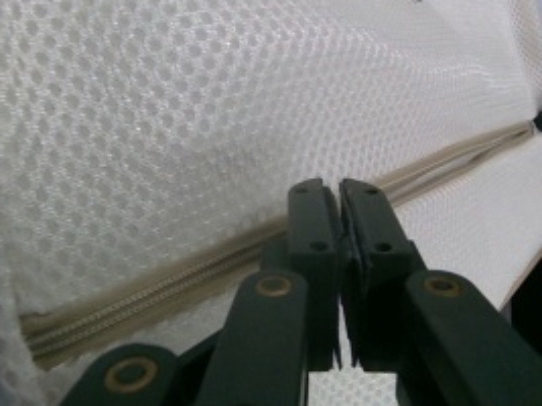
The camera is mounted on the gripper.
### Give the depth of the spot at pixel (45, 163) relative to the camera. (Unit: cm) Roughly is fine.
approx. 10 centimeters

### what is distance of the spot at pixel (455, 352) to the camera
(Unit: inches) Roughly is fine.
approx. 2 inches

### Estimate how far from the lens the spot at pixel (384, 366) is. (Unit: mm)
approx. 81 millimeters

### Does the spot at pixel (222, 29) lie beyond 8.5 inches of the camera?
no

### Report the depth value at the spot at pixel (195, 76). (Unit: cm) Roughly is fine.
approx. 13 centimeters

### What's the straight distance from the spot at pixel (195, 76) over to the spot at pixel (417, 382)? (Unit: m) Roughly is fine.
approx. 0.10 meters

